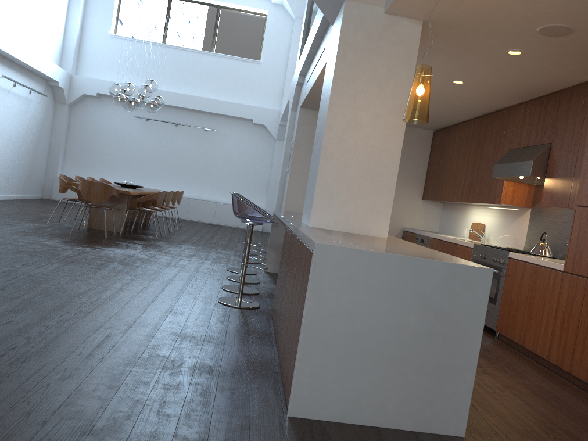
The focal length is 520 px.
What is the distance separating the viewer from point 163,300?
448 cm

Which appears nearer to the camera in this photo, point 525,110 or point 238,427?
point 238,427

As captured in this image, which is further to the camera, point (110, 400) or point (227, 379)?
point (227, 379)

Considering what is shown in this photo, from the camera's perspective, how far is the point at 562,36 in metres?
3.68

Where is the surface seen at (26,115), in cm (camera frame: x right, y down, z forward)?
(-625, -244, 1204)

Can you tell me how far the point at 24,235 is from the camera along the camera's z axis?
6.86 metres

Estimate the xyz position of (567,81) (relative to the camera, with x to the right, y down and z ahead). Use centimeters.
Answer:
(251, -128, 472)

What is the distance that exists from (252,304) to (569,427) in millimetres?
2736

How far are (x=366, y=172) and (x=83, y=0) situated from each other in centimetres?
1276

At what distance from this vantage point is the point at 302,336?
2490 mm

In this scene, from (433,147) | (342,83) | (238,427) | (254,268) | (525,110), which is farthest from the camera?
(433,147)

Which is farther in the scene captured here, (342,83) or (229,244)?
(229,244)

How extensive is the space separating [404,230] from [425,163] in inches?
45.4

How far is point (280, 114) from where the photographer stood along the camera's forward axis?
46.1 ft

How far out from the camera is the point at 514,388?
352cm

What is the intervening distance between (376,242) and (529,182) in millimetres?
3472

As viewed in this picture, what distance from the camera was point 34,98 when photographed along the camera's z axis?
12.3 meters

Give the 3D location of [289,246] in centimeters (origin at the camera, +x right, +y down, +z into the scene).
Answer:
(-4, 19, 386)

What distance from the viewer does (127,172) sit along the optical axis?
14.1 metres

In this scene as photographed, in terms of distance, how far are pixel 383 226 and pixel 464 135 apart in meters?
3.88

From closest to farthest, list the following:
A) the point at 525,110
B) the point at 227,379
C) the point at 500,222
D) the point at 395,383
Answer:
the point at 395,383, the point at 227,379, the point at 525,110, the point at 500,222

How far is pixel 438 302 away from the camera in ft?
8.32

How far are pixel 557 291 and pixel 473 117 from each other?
341 centimetres
